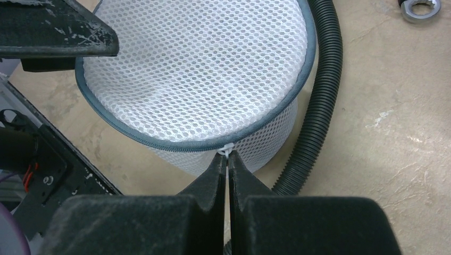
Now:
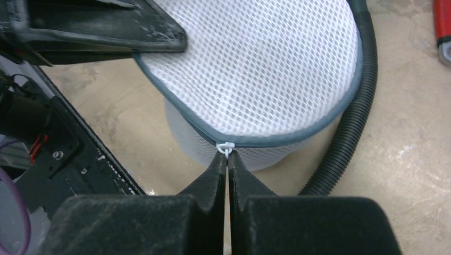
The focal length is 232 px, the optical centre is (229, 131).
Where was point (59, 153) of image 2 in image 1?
[49, 178]
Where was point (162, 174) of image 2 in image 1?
[146, 183]
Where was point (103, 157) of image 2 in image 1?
[91, 175]
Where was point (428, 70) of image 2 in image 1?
[394, 32]
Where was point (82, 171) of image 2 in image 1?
[73, 192]
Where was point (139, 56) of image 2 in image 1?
moved
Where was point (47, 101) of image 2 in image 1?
[35, 131]
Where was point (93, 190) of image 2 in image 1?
hidden
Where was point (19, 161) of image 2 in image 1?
[16, 194]
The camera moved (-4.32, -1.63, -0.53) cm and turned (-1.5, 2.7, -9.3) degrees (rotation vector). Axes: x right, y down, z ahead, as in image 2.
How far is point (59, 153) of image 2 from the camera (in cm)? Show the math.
Same point in image 1: (49, 178)
Lens distortion: small
Corrected for the turn = (49, 178) rotated by (1.5, -2.7, 9.3) degrees = (26, 142)
Parallax in x = 26 - 59 = -33 px
Pixels from centre = 26 - 229 = -203 px
Depth = (focal length * move right - pixels from centre * move ahead) / parallax = (232 * (-4.32) - (-203) * (-0.53)) / (-33) = (-1002.24 - 107.59) / (-33) = -1109.83 / (-33) = 33.6 cm
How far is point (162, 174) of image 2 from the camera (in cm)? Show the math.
Same point in image 1: (146, 183)
Lens distortion: small
Corrected for the turn = (146, 183) rotated by (1.5, -2.7, 9.3) degrees = (127, 162)
Parallax in x = 127 - 162 = -35 px
Pixels from centre = 127 - 229 = -102 px
Depth = (focal length * move right - pixels from centre * move ahead) / parallax = (232 * (-4.32) - (-102) * (-0.53)) / (-35) = (-1002.24 - 54.06) / (-35) = -1056.3 / (-35) = 30.2 cm
